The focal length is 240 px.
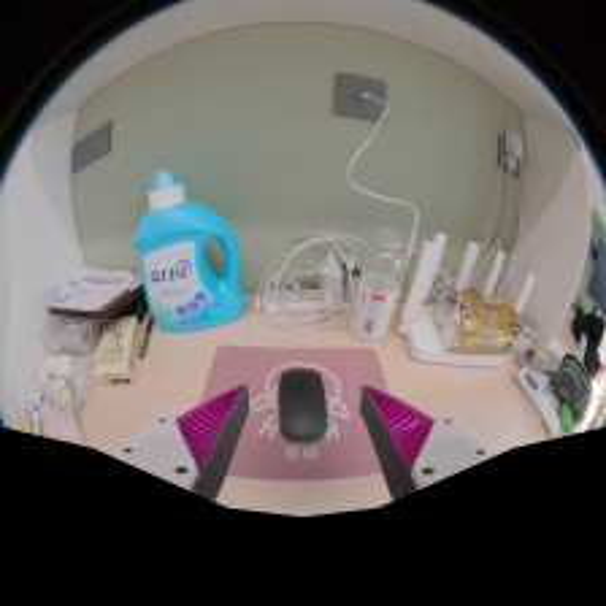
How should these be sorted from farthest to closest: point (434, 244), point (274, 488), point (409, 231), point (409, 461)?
1. point (409, 231)
2. point (434, 244)
3. point (274, 488)
4. point (409, 461)

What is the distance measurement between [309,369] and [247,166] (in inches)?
13.61

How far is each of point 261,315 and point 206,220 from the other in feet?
0.662

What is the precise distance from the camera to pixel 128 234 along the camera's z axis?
1.334ft

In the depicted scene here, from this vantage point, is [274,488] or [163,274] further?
[163,274]

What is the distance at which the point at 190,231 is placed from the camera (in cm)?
30.2

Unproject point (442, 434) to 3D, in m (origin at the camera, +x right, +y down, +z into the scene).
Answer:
(0.063, 0.060, 0.081)

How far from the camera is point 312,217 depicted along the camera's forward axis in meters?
0.412

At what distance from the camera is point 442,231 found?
420mm

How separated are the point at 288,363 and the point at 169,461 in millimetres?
289

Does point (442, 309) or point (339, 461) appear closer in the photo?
point (339, 461)

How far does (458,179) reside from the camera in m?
0.351

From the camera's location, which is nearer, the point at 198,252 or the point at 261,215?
the point at 198,252

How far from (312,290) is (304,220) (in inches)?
5.37

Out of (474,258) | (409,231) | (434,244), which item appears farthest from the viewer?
(409,231)

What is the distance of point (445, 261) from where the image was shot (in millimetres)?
460

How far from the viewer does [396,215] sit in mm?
406

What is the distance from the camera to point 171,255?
309mm

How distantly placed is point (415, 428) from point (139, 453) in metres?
0.124

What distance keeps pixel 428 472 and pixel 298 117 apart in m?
0.446

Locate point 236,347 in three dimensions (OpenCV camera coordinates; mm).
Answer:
(-108, 74, 369)

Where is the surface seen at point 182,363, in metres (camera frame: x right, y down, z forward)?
(-0.191, 0.097, 0.331)

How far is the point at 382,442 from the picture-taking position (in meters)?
0.097
